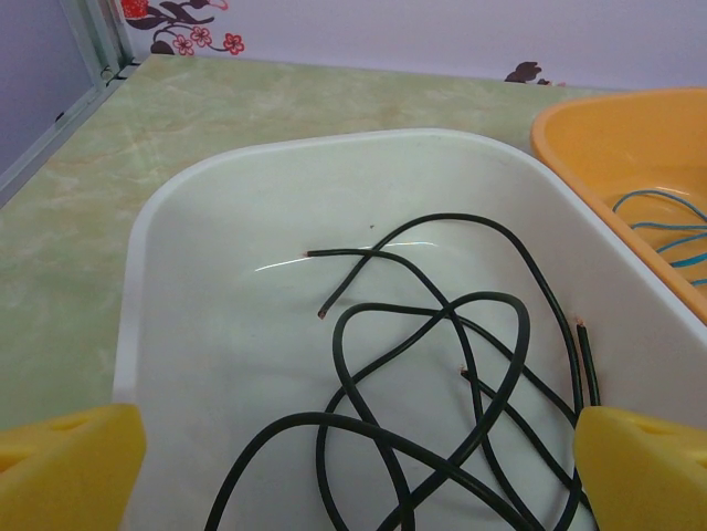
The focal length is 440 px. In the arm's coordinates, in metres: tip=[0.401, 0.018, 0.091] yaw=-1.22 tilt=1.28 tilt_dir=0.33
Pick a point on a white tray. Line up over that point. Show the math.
White tray: pixel (224, 343)
Spot straight below the gripper: (347, 502)
Error right in the picture ≈ -0.053 m
Error up in the picture ≈ 0.058 m
Picture right, in the arm's axes = (cos(yaw), sin(yaw)) = (cos(-1.22), sin(-1.22)) = (0.344, -0.939)
Picture up, in the arm's axes = (-sin(yaw), cos(yaw)) = (0.939, 0.344)
Move = error right × picture right + error up × picture up = -0.053 × (0.344, -0.939) + 0.058 × (0.939, 0.344) = (0.036, 0.070) m
Target = tip + move = (0.401, 0.018) + (0.036, 0.070) = (0.437, 0.088) m
Length of the move = √(0.036² + 0.070²) = 0.079 m
Lined up already (within 0.02 m)? 0.079 ≥ 0.02, so no
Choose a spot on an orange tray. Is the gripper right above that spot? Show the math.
Orange tray: pixel (616, 144)
Spot straight below the gripper: (347, 502)
Error right in the picture ≈ 0.148 m
Error up in the picture ≈ 0.178 m
Picture right, in the arm's axes = (cos(yaw), sin(yaw)) = (cos(-1.22), sin(-1.22)) = (0.344, -0.939)
Picture up, in the arm's axes = (-sin(yaw), cos(yaw)) = (0.939, 0.344)
Move = error right × picture right + error up × picture up = 0.148 × (0.344, -0.939) + 0.178 × (0.939, 0.344) = (0.218, -0.078) m
Target = tip + move = (0.401, 0.018) + (0.218, -0.078) = (0.619, -0.060) m
Length of the move = √(0.218² + (-0.078)²) = 0.232 m
Lined up (within 0.02 m)? 0.232 ≥ 0.02, so no
